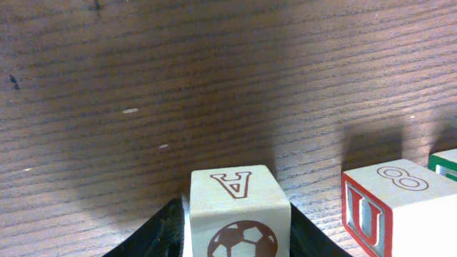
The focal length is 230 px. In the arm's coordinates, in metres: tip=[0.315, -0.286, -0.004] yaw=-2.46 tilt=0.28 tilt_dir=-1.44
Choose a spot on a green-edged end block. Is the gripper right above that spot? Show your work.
Green-edged end block: at (443, 159)
Going straight down, the gripper lands at: (228, 211)
Error right in the picture ≈ 0.095 m
Error up in the picture ≈ 0.020 m
Picture right, in the arm's axes = (cos(yaw), sin(yaw)) = (cos(-2.46), sin(-2.46)) = (-0.777, -0.630)
Picture up, in the arm's axes = (-sin(yaw), cos(yaw)) = (0.630, -0.777)
Move = error right · picture right + error up · picture up = 0.095 · (-0.777, -0.630) + 0.020 · (0.630, -0.777) = (-0.061, -0.075) m
New position = tip + move = (0.315, -0.286) + (-0.061, -0.075) = (0.254, -0.361) m
Length of the move = √((-0.061)² + (-0.075)²) = 0.097 m
Lined up (within 0.02 m)? 0.097 ≥ 0.02, so no
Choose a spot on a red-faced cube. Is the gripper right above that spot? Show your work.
Red-faced cube: at (398, 197)
Going straight down, the gripper lands at: (228, 211)
Error right in the picture ≈ 0.057 m
Error up in the picture ≈ 0.014 m
Picture right, in the arm's axes = (cos(yaw), sin(yaw)) = (cos(-2.46), sin(-2.46)) = (-0.777, -0.630)
Picture up, in the arm's axes = (-sin(yaw), cos(yaw)) = (0.630, -0.777)
Move = error right · picture right + error up · picture up = 0.057 · (-0.777, -0.630) + 0.014 · (0.630, -0.777) = (-0.035, -0.047) m
New position = tip + move = (0.315, -0.286) + (-0.035, -0.047) = (0.280, -0.333) m
Length of the move = √((-0.035)² + (-0.047)²) = 0.059 m
Lined up (within 0.02 m)? 0.059 ≥ 0.02, so no
